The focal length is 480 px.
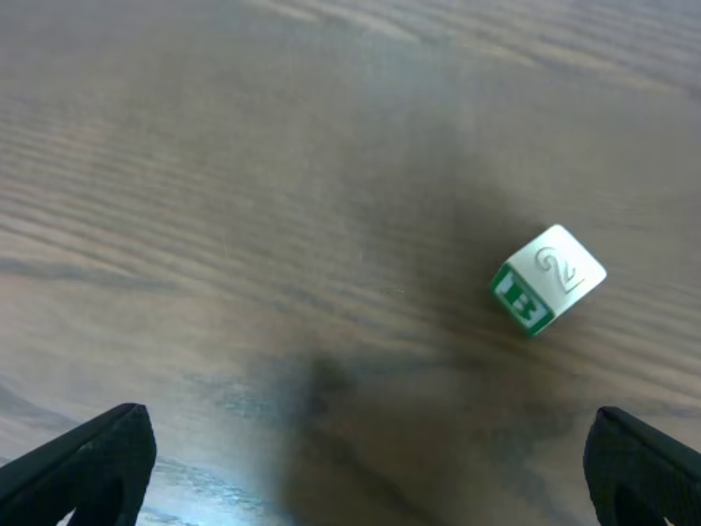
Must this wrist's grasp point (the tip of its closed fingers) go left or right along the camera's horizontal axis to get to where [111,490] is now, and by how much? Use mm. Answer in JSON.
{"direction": "left", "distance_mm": 44}

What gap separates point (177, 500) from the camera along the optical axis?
18.2 centimetres

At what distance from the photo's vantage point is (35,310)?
0.21 meters

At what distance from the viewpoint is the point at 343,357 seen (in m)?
0.20

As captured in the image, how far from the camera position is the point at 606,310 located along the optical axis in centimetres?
21.5

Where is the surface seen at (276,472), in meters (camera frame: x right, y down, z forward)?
(-0.029, 0.082, 0.186)

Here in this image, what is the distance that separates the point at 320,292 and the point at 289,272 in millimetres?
17

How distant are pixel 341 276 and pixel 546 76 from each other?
6.84 inches

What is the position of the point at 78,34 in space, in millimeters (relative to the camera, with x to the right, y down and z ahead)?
(-157, -132, 277)

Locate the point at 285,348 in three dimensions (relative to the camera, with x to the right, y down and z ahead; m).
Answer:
(-0.028, 0.037, 0.206)

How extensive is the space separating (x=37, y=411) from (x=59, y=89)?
6.70 inches

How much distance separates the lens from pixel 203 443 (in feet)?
0.62

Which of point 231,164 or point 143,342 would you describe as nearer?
point 143,342

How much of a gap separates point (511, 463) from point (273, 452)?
96 millimetres

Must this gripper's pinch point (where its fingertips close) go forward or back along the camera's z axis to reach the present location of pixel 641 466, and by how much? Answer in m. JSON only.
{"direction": "back", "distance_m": 0.020}

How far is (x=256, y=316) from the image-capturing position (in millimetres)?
212

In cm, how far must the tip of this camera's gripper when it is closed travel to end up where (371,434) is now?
10.4

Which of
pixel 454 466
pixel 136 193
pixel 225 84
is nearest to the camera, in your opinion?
pixel 454 466

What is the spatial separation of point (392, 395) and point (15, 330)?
16.4 cm

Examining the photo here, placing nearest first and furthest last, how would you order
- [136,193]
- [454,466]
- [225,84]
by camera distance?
1. [454,466]
2. [136,193]
3. [225,84]

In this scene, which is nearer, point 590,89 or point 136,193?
point 136,193

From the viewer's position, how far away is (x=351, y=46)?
0.28 metres

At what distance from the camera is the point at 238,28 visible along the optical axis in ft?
0.92

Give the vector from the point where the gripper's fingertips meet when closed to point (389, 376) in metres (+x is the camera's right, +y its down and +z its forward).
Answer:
(0.014, 0.014, 0.107)

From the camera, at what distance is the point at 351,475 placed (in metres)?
0.19

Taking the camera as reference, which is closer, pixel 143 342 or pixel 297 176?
pixel 143 342

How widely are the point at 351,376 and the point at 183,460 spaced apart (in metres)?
0.07
